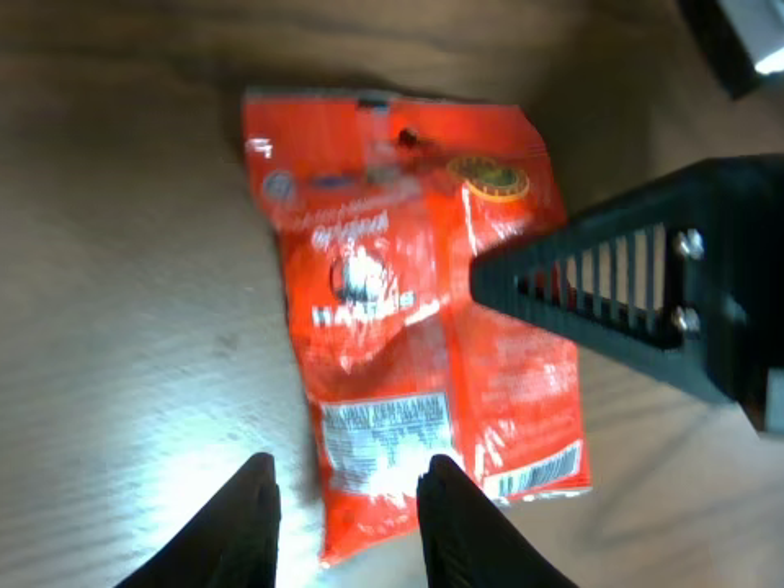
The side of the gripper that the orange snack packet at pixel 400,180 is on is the right.
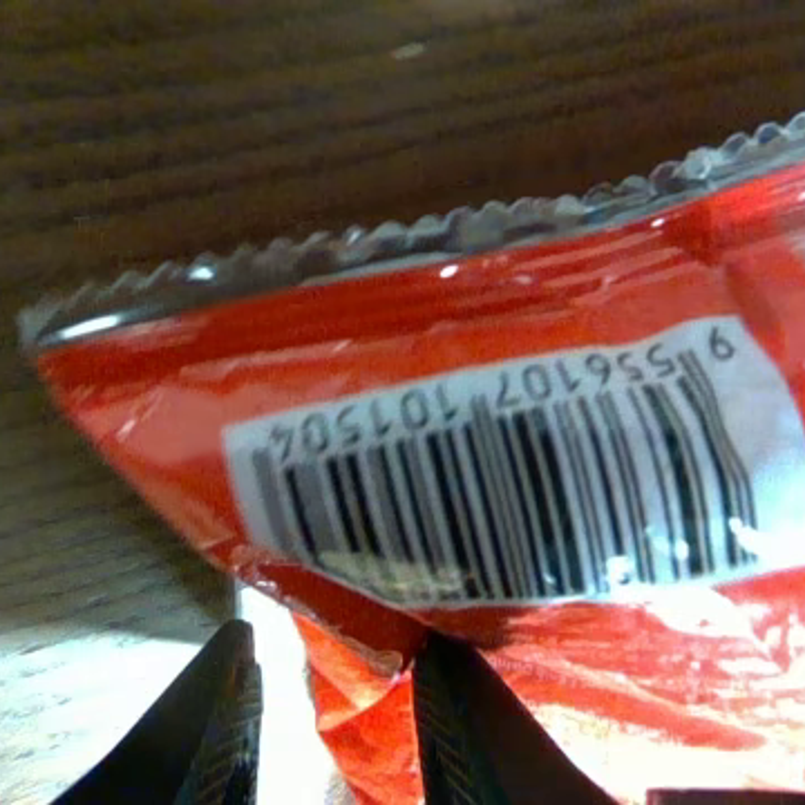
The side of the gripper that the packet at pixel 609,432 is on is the right.
